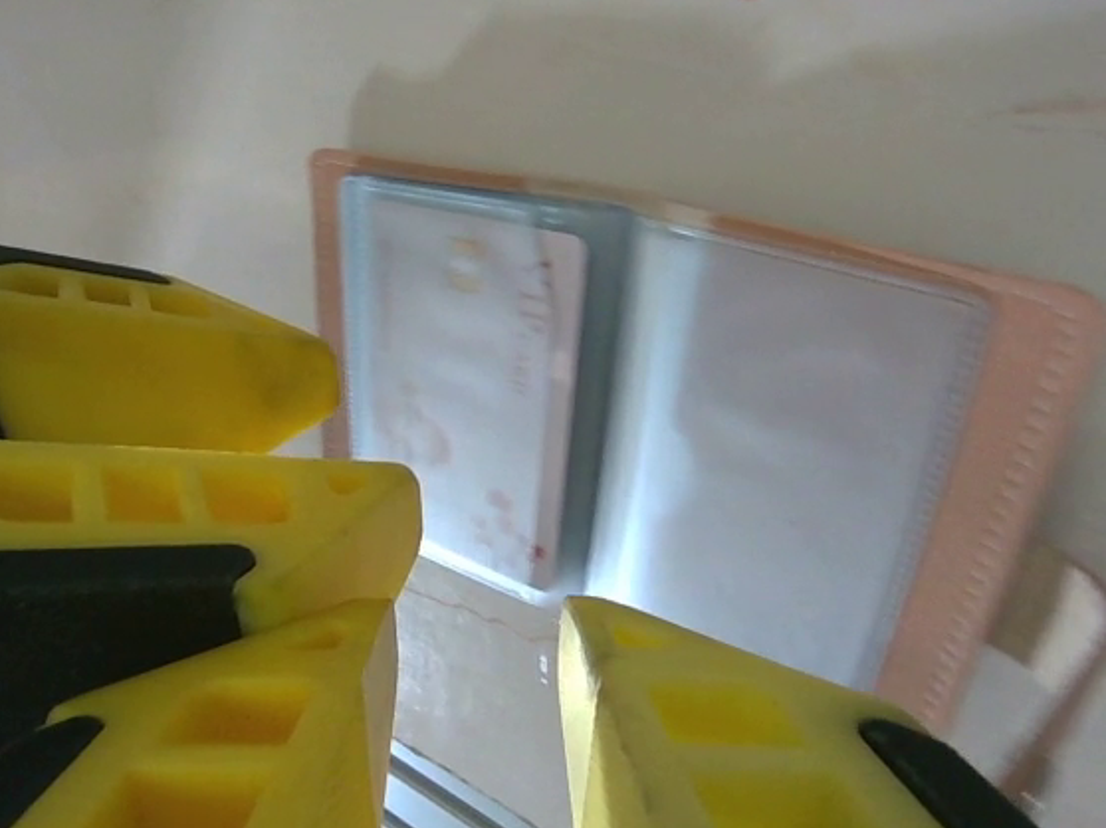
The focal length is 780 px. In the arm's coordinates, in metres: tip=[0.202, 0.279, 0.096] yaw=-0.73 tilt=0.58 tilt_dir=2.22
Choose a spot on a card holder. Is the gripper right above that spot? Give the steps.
Card holder: at (817, 426)
Going straight down, the gripper lands at: (681, 422)
Offset right in the image ~ 0.023 m
Offset up in the image ~ 0.003 m
Image right, in the arm's axes = (cos(yaw), sin(yaw)) = (cos(-0.73), sin(-0.73)) = (0.745, -0.667)
Image up, in the arm's axes = (-sin(yaw), cos(yaw)) = (0.667, 0.745)
Move = offset right * image right + offset up * image up = 0.023 * (0.745, -0.667) + 0.003 * (0.667, 0.745) = (0.019, -0.013) m
Goal = tip + move = (0.202, 0.279) + (0.019, -0.013) = (0.221, 0.266) m
Distance to move = sqrt(0.019**2 + (-0.013)**2) = 0.023 m
Lined up (within 0.02 m)? 0.023 >= 0.02, so no
